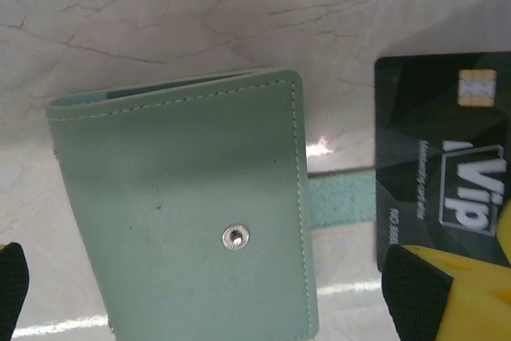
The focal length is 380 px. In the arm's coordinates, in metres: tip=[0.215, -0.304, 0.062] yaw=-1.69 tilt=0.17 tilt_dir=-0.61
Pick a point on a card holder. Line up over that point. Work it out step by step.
Card holder: pixel (184, 171)
Where the gripper would land: (196, 207)
Gap right in the image ~ -0.004 m
Gap up in the image ~ 0.013 m
Image right, in the arm's axes = (cos(yaw), sin(yaw)) = (cos(-1.69), sin(-1.69)) = (-0.119, -0.993)
Image up, in the arm's axes = (-sin(yaw), cos(yaw)) = (0.993, -0.119)
Move = gap right * image right + gap up * image up = -0.004 * (-0.119, -0.993) + 0.013 * (0.993, -0.119) = (0.013, 0.002) m
New position = tip + move = (0.215, -0.304) + (0.013, 0.002) = (0.228, -0.302) m
Distance to move = sqrt(0.013**2 + 0.002**2) = 0.013 m
Lined up before moving (within 0.02 m)? 0.013 < 0.02, so yes
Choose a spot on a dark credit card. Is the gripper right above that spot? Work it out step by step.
Dark credit card: pixel (447, 106)
Where the gripper would land: (196, 207)
Gap right in the image ~ 0.080 m
Gap up in the image ~ 0.030 m
Image right, in the arm's axes = (cos(yaw), sin(yaw)) = (cos(-1.69), sin(-1.69)) = (-0.119, -0.993)
Image up, in the arm's axes = (-sin(yaw), cos(yaw)) = (0.993, -0.119)
Move = gap right * image right + gap up * image up = 0.080 * (-0.119, -0.993) + 0.030 * (0.993, -0.119) = (0.020, -0.083) m
New position = tip + move = (0.215, -0.304) + (0.020, -0.083) = (0.235, -0.387) m
Distance to move = sqrt(0.020**2 + (-0.083)**2) = 0.085 m
Lined up (within 0.02 m)? 0.085 >= 0.02, so no
